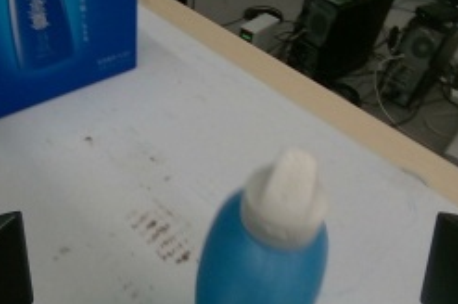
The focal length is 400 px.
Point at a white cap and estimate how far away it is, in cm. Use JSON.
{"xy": [286, 202], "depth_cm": 13.7}
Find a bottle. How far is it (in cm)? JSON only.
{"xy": [262, 269], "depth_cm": 14.7}
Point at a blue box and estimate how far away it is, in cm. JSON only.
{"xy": [4, 41], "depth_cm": 39.9}
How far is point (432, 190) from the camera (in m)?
0.446
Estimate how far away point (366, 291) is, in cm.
34.6
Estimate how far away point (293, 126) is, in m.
0.483
